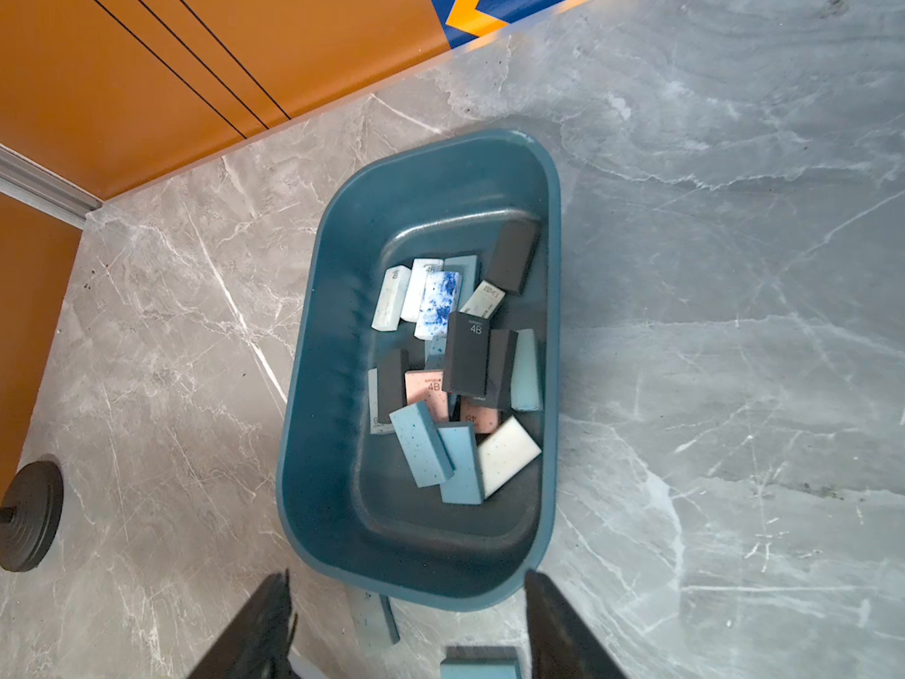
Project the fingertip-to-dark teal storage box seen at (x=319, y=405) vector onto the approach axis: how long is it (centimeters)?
Around 18.1cm forward.
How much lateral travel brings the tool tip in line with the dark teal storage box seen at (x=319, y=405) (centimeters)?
6.1cm to the left, approximately.
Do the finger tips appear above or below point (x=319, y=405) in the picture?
The finger tips appear below point (x=319, y=405) in the picture.
